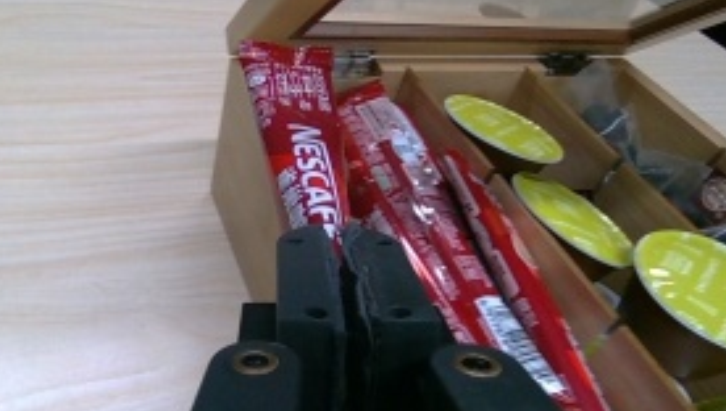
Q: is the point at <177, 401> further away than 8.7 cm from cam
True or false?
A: true
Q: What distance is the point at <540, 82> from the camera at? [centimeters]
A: 29.2 cm
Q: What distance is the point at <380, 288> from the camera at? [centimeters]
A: 8.8 cm
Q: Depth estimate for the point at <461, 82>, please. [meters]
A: 0.281 m
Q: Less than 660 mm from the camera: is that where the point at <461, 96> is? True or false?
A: true
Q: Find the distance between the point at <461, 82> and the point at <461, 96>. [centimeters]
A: 1.7 cm
